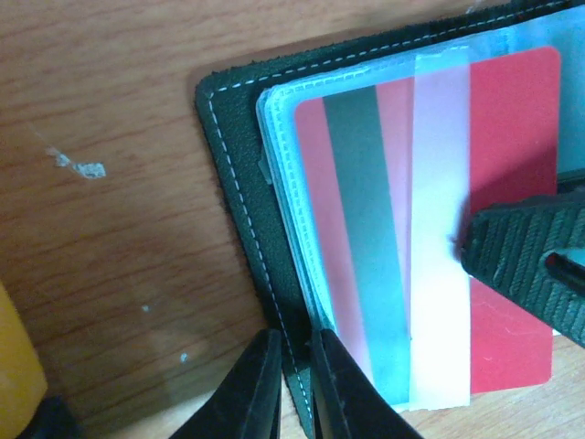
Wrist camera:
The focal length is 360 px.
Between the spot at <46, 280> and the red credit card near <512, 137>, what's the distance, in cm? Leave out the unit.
10.7

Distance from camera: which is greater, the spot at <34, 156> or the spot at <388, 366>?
spot at <388, 366>

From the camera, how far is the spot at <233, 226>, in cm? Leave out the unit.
8.5

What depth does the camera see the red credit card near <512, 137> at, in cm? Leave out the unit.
7.9

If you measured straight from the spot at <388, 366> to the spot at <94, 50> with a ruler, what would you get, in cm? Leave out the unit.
10.2

